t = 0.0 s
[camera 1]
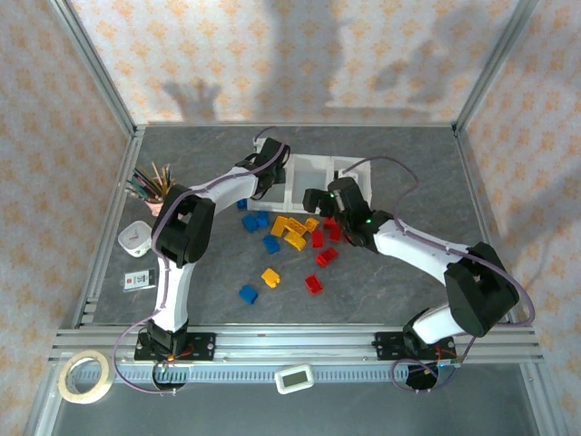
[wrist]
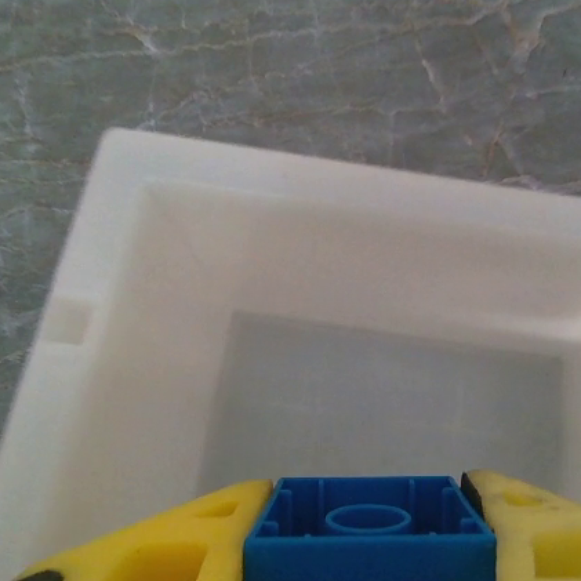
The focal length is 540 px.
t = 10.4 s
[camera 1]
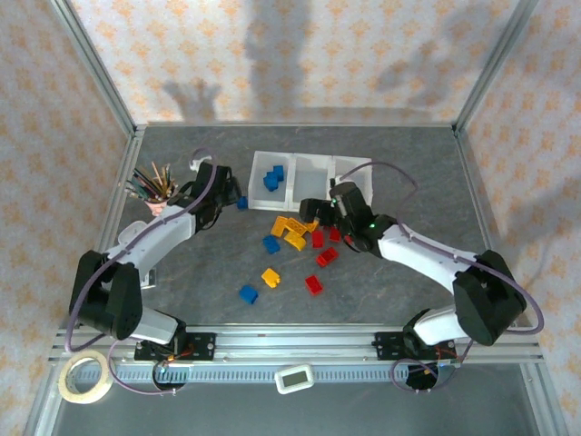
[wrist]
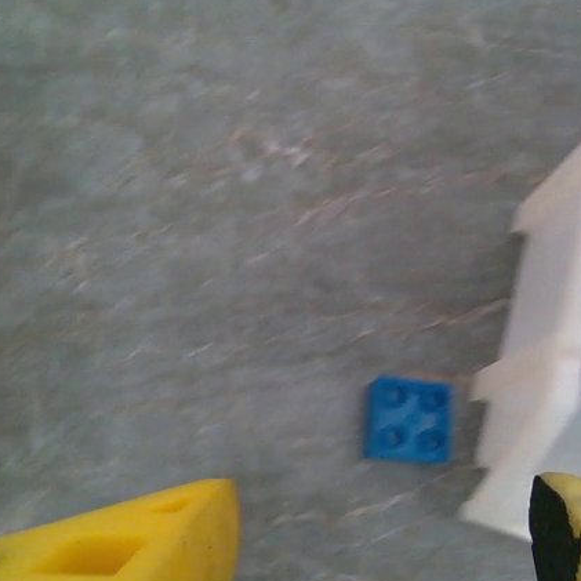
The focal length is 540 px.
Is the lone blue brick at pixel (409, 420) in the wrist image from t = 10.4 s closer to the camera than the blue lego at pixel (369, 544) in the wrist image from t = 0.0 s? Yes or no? No.
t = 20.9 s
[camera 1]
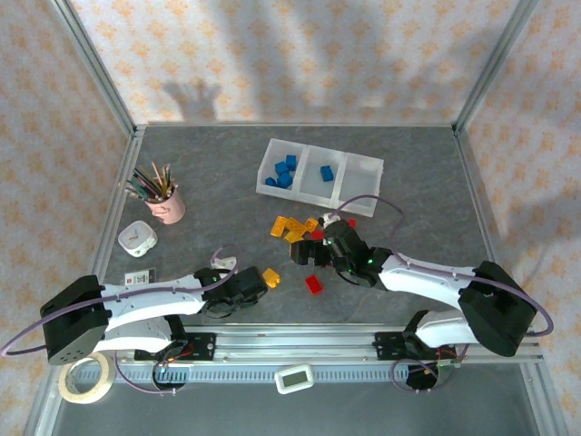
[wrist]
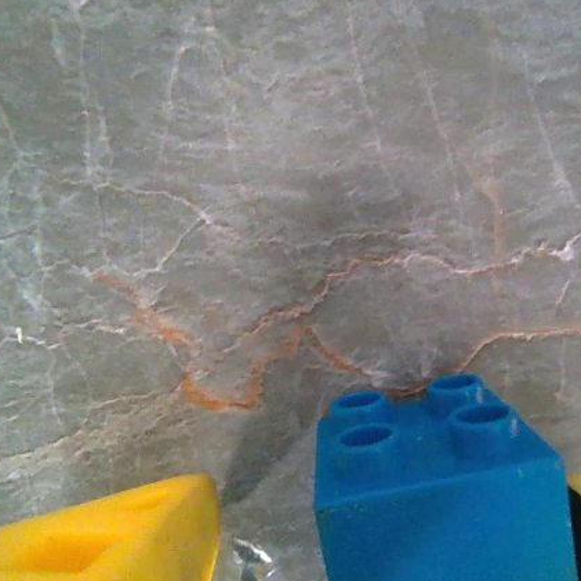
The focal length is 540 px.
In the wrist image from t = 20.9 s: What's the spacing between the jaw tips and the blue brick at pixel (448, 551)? About 2.6 cm.
